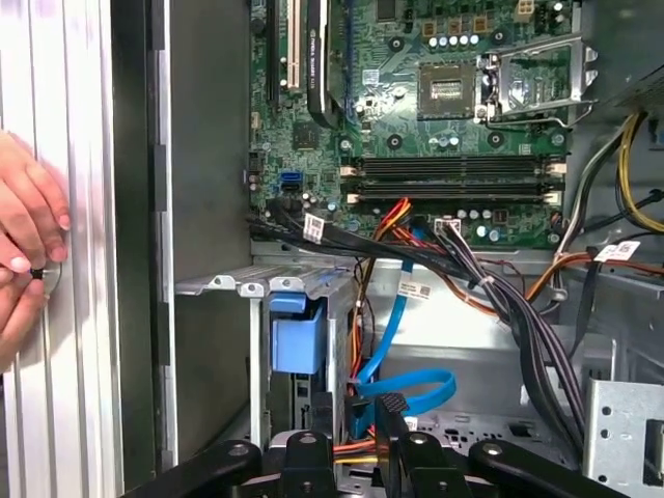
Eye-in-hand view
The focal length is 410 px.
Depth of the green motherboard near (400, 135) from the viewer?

~32.1 centimeters

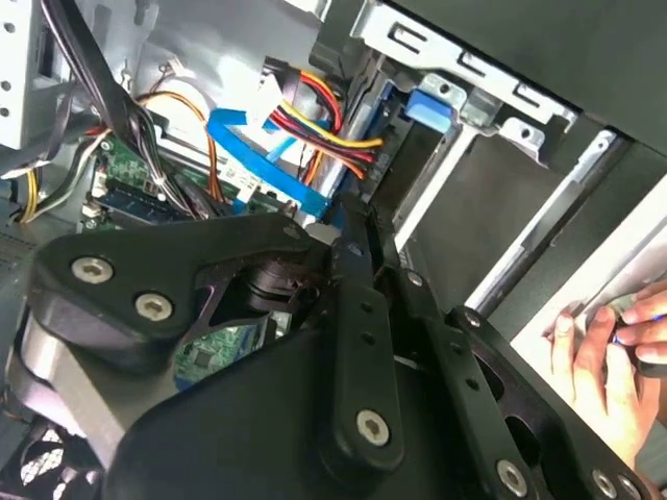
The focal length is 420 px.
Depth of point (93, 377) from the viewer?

~6.3 centimeters

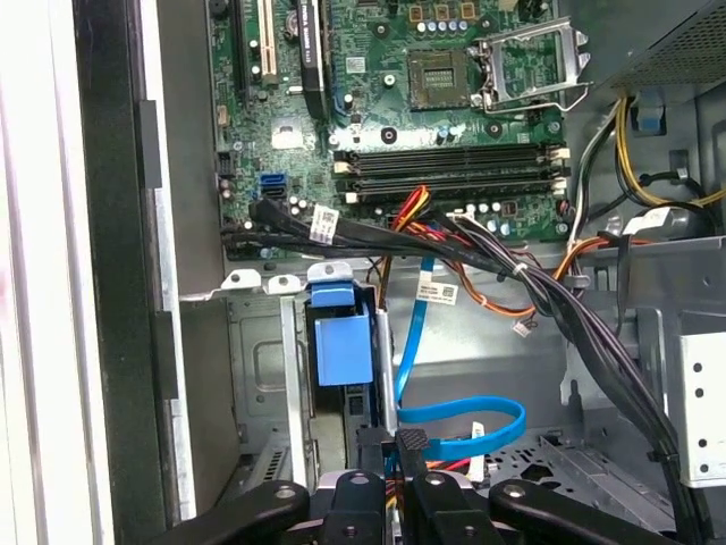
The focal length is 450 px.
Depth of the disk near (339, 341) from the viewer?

~17.4 centimeters

